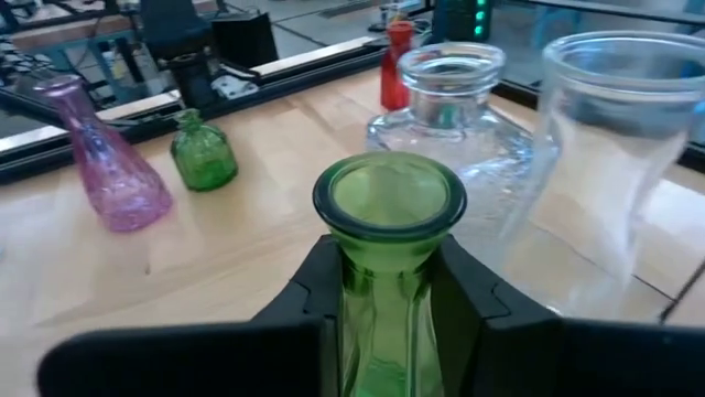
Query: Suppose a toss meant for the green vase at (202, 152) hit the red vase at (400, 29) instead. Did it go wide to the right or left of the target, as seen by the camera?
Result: Right.
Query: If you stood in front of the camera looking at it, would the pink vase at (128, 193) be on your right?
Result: Yes.
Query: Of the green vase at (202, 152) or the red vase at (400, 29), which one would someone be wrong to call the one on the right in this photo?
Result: The green vase.
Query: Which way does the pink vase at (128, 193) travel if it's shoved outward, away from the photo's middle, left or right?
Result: Left.
